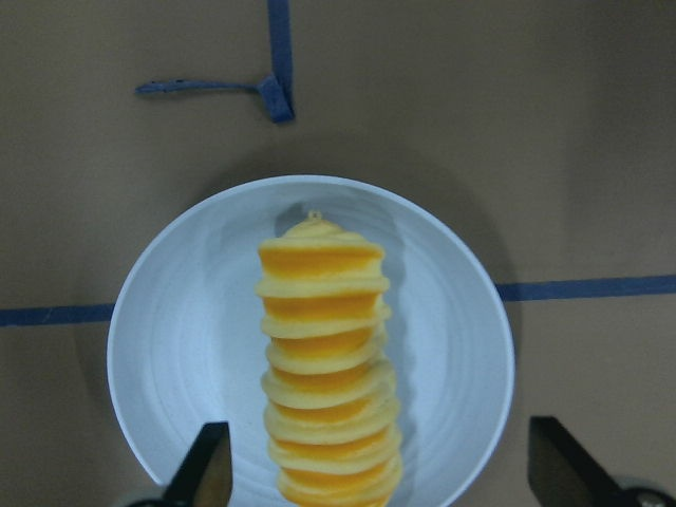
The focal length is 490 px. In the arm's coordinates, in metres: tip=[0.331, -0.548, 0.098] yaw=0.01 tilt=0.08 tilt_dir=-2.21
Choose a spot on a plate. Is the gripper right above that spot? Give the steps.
Plate: at (186, 340)
Spot straight below the gripper: (374, 364)
Gap right in the picture ≈ -0.098 m
Gap up in the picture ≈ -0.001 m
Picture right, in the arm's axes = (cos(yaw), sin(yaw)) = (cos(0.01), sin(0.01)) = (1.000, 0.010)
Picture up, in the arm's axes = (-sin(yaw), cos(yaw)) = (-0.010, 1.000)
Move = gap right * picture right + gap up * picture up = -0.098 * (1.000, 0.010) + (-0.001) * (-0.010, 1.000) = (-0.098, -0.002) m
New position = tip + move = (0.331, -0.548) + (-0.098, -0.002) = (0.233, -0.550) m
Distance to move = sqrt((-0.098)^2 + (-0.002)^2) = 0.098 m
Lined up (within 0.02 m)? 0.098 >= 0.02, so no
